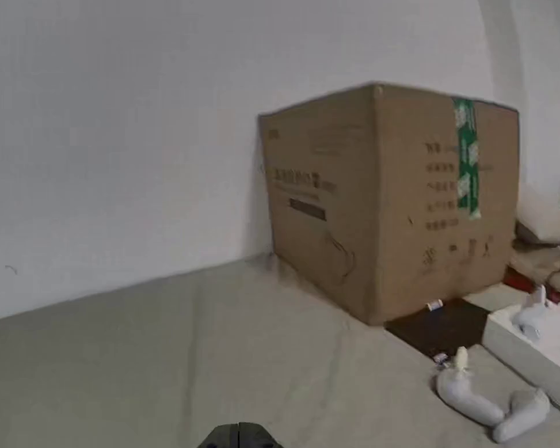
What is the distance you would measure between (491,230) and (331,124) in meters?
0.49

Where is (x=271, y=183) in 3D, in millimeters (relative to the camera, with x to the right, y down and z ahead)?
(-25, -136, 1092)

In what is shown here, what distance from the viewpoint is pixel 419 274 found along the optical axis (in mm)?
678

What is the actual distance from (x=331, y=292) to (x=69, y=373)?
2.126ft

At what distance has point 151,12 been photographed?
878 millimetres

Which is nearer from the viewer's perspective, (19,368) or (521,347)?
(521,347)

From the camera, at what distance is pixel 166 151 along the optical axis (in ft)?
3.25

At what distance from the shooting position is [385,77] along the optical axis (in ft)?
4.03

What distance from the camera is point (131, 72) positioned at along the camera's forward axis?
2.948ft

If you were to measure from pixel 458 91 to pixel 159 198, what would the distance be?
1.44m

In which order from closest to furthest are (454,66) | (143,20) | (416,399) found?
(416,399) < (143,20) < (454,66)

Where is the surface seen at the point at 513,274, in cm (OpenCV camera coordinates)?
(71.1, 11.1, 83.7)

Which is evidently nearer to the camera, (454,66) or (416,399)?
(416,399)

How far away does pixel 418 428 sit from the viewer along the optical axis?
38.4cm

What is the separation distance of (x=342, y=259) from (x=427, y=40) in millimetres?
1199

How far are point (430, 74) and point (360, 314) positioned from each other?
3.904 feet

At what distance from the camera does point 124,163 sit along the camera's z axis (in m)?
0.94

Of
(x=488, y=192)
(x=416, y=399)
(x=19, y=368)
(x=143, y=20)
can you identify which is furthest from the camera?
(x=143, y=20)

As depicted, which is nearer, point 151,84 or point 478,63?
point 151,84

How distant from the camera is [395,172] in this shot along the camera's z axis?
60.1 centimetres

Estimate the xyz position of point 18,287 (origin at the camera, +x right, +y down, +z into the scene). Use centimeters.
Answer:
(-86.4, 17.1, 83.8)

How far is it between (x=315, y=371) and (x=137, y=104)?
90.2 cm

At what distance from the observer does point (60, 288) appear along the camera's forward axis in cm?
90.2
